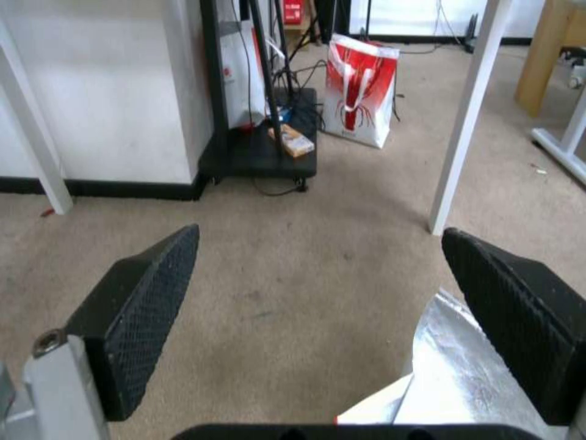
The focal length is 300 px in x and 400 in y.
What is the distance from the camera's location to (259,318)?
71.7cm

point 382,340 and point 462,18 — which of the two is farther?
point 462,18

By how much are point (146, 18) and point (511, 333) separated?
934 mm

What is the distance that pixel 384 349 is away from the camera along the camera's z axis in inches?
25.79

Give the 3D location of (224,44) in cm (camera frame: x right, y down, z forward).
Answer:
(-23.6, -44.9, 99.7)

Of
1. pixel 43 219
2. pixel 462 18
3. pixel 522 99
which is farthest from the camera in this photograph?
pixel 462 18

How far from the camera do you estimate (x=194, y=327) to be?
0.697 meters

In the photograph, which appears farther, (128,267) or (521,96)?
(521,96)

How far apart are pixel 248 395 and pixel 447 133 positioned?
131.8 centimetres

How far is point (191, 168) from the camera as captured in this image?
1.004 m

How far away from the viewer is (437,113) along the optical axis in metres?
1.589

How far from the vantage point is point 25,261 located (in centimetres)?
83.4

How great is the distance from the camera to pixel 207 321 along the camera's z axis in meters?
0.710

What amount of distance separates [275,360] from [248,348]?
0.066 metres

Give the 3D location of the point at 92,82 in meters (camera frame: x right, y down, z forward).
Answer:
(-0.591, -0.307, 0.859)

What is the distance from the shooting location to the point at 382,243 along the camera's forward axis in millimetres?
902

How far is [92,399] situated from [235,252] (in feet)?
2.672

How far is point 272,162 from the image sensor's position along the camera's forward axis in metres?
1.056

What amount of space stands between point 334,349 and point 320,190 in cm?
51.5

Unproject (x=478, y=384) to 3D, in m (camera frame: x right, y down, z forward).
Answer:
(0.216, 0.142, 0.344)

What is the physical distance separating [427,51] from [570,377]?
9.474ft

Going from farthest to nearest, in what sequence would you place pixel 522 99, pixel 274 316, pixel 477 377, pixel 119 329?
1. pixel 522 99
2. pixel 274 316
3. pixel 477 377
4. pixel 119 329

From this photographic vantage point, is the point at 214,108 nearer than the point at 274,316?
No
